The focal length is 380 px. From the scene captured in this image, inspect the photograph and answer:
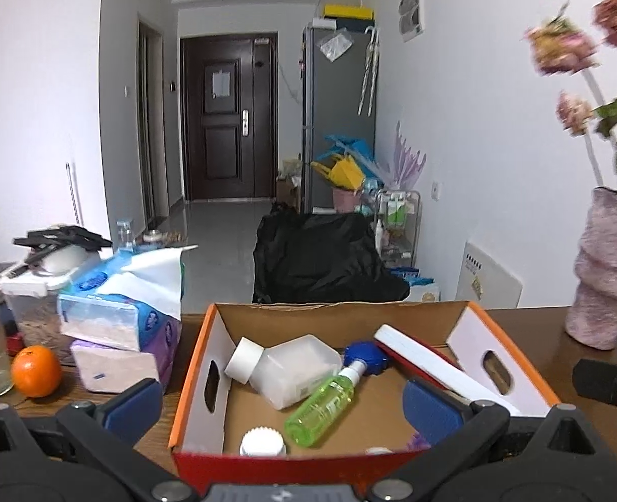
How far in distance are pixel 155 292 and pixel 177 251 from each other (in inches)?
2.02

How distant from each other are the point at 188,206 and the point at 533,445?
460.5cm

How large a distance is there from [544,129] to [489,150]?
345mm

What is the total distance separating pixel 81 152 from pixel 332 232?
1917 millimetres

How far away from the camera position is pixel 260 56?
4.159 meters

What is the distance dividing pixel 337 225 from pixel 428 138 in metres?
0.787

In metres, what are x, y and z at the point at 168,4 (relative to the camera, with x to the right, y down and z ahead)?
(-1.534, -2.891, 3.459)

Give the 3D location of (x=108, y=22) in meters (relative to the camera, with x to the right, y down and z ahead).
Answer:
(-1.398, -1.720, 2.104)

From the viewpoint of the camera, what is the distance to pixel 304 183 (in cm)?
310.7

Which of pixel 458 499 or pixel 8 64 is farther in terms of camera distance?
pixel 8 64

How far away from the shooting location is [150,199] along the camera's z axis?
136.81 inches

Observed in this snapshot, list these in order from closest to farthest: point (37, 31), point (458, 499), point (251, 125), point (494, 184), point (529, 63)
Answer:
point (458, 499) < point (529, 63) < point (494, 184) < point (37, 31) < point (251, 125)

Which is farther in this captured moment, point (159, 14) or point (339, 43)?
point (159, 14)

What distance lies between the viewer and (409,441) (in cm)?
32.5

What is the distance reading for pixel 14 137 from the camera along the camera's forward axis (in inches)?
82.59

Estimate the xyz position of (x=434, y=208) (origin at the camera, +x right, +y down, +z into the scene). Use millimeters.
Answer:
(637, -224, 1838)

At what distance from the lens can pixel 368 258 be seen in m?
1.517

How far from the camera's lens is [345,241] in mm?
1544

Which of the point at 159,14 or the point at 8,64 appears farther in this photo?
the point at 159,14

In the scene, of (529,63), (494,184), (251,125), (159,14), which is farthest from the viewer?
(251,125)

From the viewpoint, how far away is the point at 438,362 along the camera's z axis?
0.334 meters

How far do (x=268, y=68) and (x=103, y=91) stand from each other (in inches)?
96.56

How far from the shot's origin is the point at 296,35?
4077 millimetres
